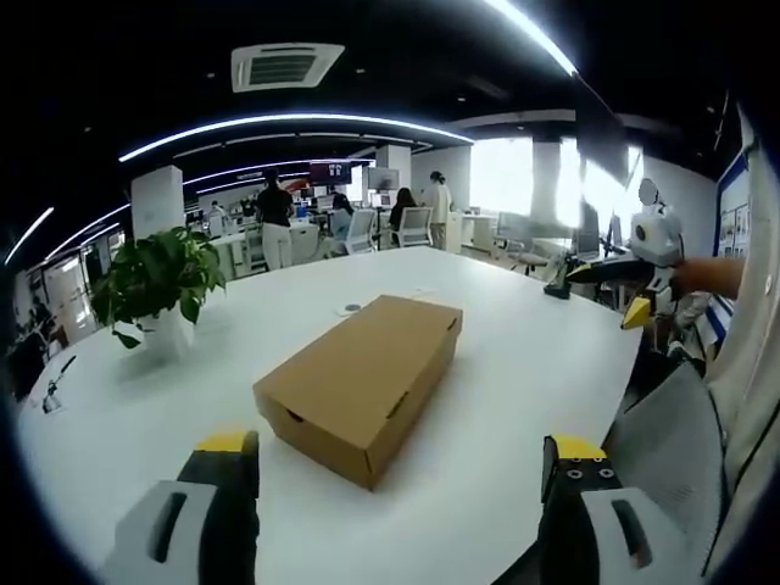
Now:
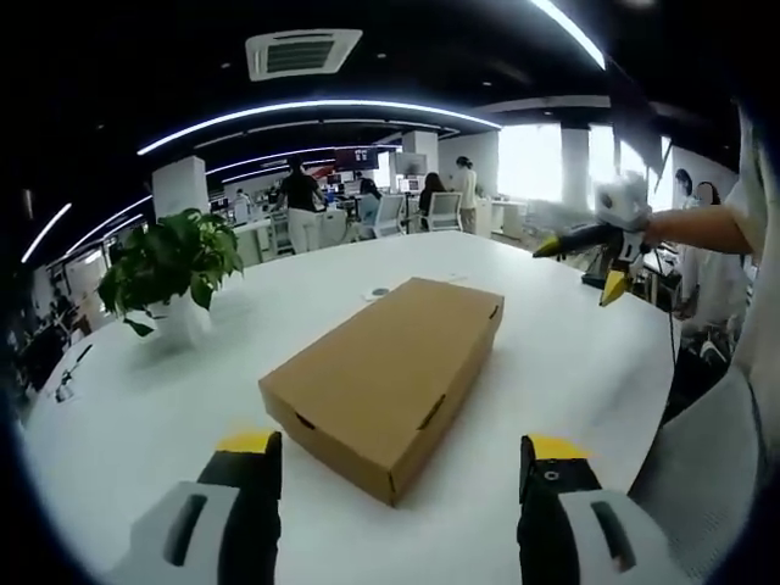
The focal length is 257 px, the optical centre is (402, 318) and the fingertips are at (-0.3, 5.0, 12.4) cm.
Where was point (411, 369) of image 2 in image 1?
[380, 373]
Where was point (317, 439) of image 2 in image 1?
[303, 432]
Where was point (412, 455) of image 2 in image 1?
[384, 440]
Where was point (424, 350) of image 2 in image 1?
[391, 357]
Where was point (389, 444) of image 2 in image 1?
[364, 429]
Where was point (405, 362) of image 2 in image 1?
[375, 367]
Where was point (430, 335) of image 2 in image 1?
[397, 345]
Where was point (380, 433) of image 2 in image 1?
[356, 420]
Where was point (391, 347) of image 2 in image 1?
[364, 356]
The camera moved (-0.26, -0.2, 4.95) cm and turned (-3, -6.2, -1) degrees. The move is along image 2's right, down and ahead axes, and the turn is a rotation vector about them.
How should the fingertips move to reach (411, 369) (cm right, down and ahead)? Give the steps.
In image 1: (380, 373)
Lens distortion: too large to triangulate
Depth ≈ 23.0 cm
Right of the camera = (x - centre x) × depth / focal length = (411 - 402) × 23.0 / 257 = 0.8 cm
Down from the camera = (y - centre y) × depth / focal length = (369 - 318) × 23.0 / 257 = 4.6 cm
From the fingertips = (right, down, depth) - fingertips = (0.8, 4.6, 23.0) - (-0.3, 5.0, 12.4) = (1.1, -0.4, 10.6) cm
Is that point where the fingertips would close? no
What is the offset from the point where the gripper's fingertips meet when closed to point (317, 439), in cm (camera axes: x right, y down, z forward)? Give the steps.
In image 1: (303, 432)
Lens distortion: significant, but it mostly cancels in the depth
With the camera's turn undone = (303, 432) rotated by (3, 6.2, 1) degrees = (334, 411)
Disparity in y = 411 - 439 = -28 px
Pixels from centre = 411 - 318 = 93 px
Depth = (focal length × move down - pixels from centre × move ahead) / disparity = (257 × (-0.2) - 93 × 4.95) / (-28) = (-51.4 - 460.35) / (-28) = -511.75 / (-28) = 18.3 cm
Right of the camera ≈ -6.8 cm
Down from the camera ≈ 9.8 cm
From the fingertips = (right, down, depth) - fingertips = (-6.8, 9.8, 18.3) - (-0.3, 5.0, 12.4) = (-6.5, 4.8, 5.9) cm
Is that point where the fingertips would close? no
